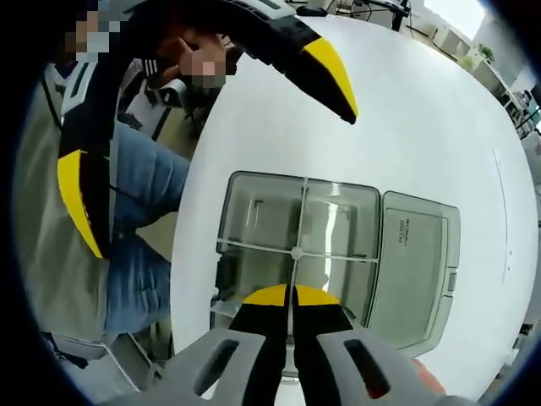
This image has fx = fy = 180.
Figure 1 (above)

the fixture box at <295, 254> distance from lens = 11.3 centimetres
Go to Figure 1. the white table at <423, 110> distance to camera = 19.3 centimetres
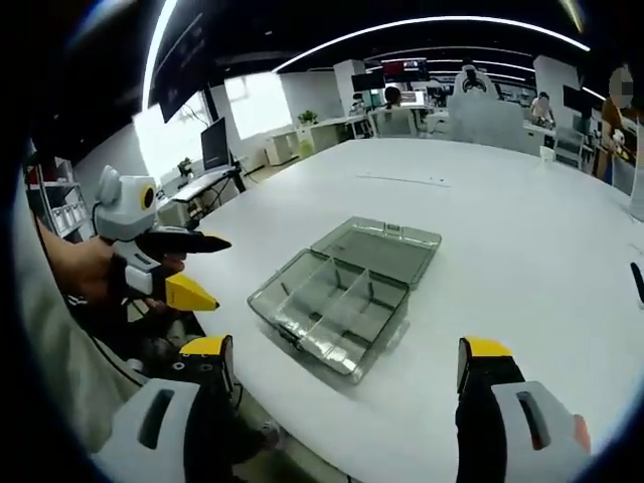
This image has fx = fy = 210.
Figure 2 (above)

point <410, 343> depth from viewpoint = 20.4 centimetres
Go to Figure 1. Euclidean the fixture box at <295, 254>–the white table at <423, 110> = 30.3 centimetres
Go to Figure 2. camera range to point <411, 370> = 17.9 centimetres
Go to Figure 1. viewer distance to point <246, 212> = 17.3 centimetres
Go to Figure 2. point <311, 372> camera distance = 20.0 centimetres
